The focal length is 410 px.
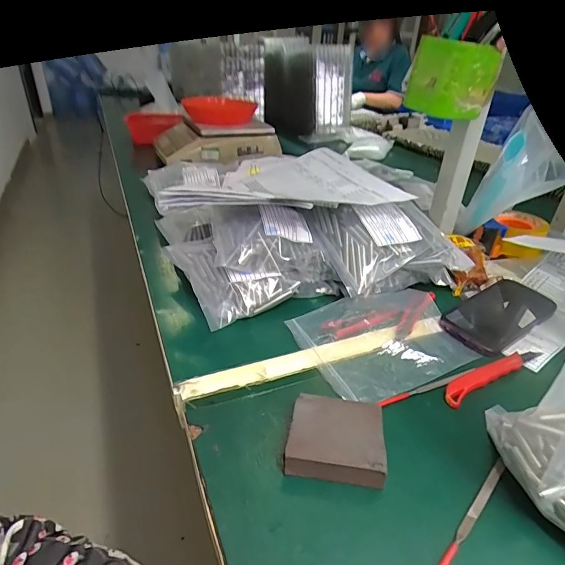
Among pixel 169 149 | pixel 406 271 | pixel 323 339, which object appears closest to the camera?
pixel 323 339

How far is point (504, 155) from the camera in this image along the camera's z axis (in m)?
0.61

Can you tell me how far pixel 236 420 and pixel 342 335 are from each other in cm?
17.6

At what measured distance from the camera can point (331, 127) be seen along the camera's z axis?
1.77m

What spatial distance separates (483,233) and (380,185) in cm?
20.1

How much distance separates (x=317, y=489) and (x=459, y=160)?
49.0 cm

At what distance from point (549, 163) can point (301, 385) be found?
0.56 metres

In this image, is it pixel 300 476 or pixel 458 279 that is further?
pixel 458 279

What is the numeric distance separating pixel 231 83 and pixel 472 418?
157.9cm

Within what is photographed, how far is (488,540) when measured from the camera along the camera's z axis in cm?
30.2

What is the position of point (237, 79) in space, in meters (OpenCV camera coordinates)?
(-0.179, -0.815, 1.634)

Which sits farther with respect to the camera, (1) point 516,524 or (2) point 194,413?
(2) point 194,413

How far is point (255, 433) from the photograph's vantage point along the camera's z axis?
36.6cm

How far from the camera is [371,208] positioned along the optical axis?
0.59 m

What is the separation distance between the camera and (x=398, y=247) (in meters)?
0.55

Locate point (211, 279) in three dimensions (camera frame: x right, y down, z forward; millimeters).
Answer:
(-94, -4, 536)

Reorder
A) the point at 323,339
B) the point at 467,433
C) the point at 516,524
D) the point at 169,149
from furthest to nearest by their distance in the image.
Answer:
1. the point at 169,149
2. the point at 323,339
3. the point at 467,433
4. the point at 516,524

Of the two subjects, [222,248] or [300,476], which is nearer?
[300,476]

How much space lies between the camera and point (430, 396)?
0.42 metres

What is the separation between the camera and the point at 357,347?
1.581 feet

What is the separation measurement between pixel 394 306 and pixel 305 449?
0.27 meters

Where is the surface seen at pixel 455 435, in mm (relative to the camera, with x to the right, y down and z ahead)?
(162, 144, 382)

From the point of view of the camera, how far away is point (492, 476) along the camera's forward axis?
34.6cm
